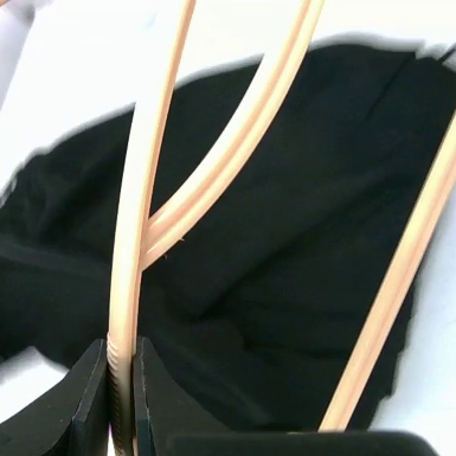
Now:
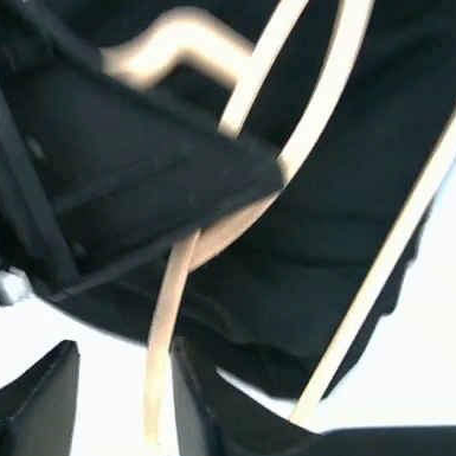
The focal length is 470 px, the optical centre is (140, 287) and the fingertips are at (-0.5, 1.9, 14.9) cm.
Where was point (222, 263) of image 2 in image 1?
[241, 358]
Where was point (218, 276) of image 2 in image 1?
[240, 368]
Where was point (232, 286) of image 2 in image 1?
[251, 375]
